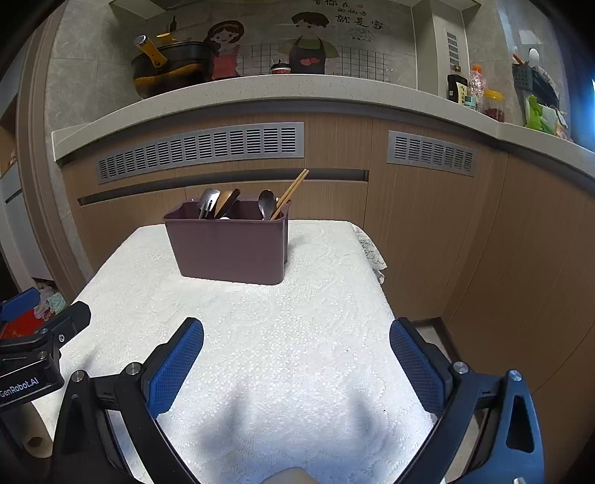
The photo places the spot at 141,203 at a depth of 50.2cm.
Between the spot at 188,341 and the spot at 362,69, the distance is 114.3cm.
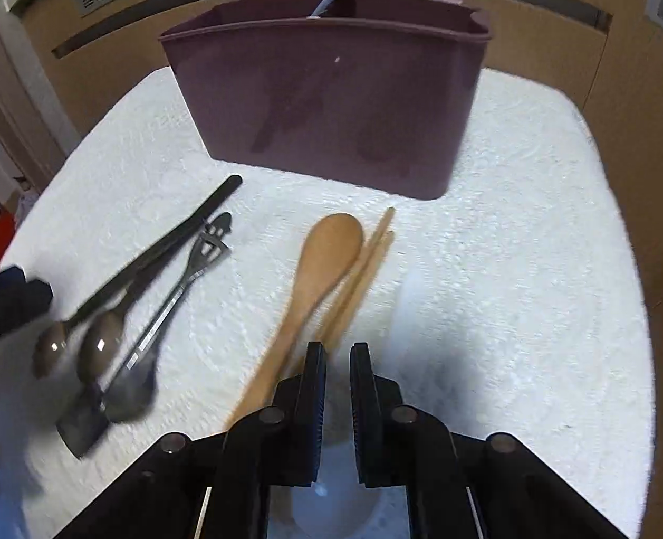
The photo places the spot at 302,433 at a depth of 7.3cm.
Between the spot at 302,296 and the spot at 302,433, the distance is 8.7cm.
